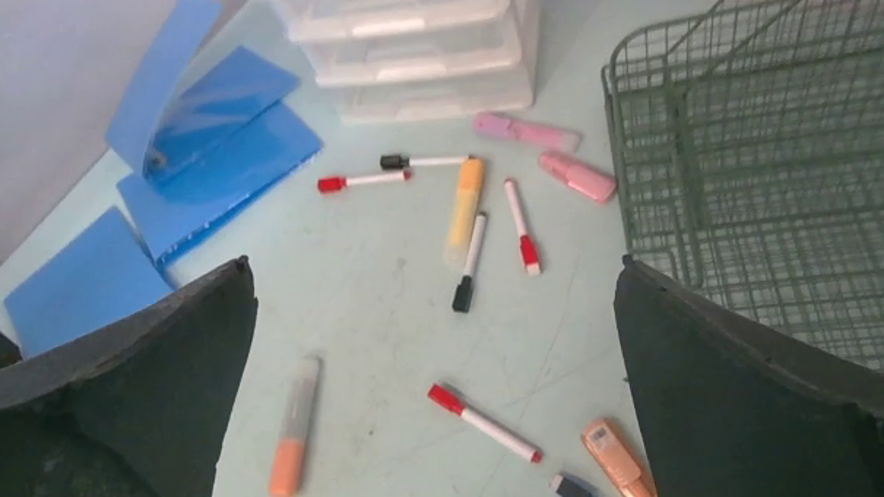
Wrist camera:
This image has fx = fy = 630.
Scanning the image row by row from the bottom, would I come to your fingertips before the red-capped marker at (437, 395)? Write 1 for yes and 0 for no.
0

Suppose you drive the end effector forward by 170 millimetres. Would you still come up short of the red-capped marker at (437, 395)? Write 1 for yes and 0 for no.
0

